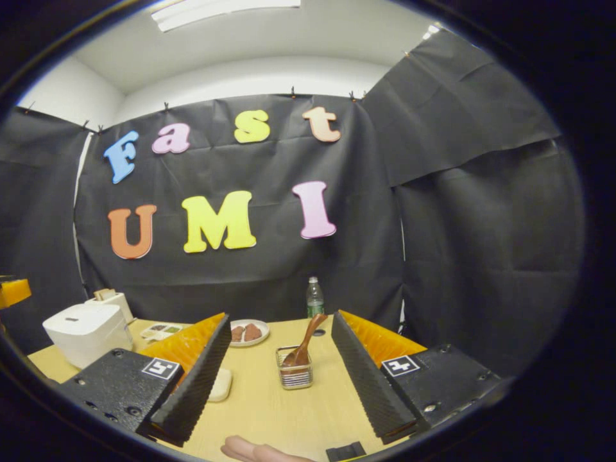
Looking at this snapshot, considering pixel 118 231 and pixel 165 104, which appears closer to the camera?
pixel 118 231

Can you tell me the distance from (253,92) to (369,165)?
0.91 meters

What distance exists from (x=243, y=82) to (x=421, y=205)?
141.5cm

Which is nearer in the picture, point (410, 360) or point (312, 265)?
point (410, 360)

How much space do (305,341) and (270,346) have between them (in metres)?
0.24

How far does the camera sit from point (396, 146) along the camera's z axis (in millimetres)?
921

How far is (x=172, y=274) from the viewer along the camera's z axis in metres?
0.80

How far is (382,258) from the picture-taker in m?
0.97

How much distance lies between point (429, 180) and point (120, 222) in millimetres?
1479

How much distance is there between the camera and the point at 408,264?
3.080 feet

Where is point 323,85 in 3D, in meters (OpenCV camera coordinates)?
(0.161, -1.182, 1.132)

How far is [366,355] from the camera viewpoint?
8.5 cm

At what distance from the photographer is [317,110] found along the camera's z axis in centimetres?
105.1

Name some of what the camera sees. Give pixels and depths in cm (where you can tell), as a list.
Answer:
- wire chopstick holder (294, 376)
- bottle (314, 297): 69.1 cm
- plate (249, 332): 64.4 cm

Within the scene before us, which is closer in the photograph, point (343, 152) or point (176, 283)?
point (176, 283)

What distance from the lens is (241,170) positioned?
3.072 ft

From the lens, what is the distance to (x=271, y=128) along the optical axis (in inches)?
38.88

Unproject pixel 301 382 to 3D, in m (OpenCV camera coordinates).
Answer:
(0.003, 0.379, 0.339)
